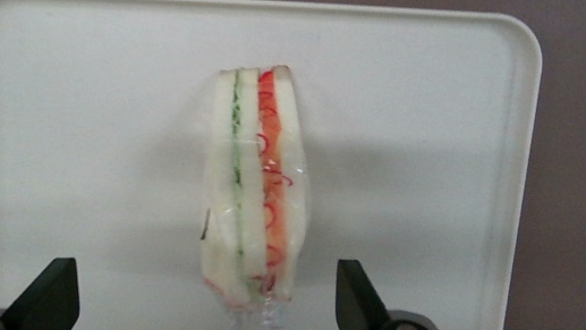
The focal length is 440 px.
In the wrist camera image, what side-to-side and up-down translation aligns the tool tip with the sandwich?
right 1.8cm and up 0.8cm
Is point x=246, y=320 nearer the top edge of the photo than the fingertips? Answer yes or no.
no
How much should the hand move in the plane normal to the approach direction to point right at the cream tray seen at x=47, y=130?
left 12.0cm and up 2.6cm
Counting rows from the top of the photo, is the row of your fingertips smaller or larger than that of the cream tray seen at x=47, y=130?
larger
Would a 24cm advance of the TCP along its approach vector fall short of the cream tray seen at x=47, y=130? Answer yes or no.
no
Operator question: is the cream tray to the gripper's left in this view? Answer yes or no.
yes
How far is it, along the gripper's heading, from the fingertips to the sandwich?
7.3cm
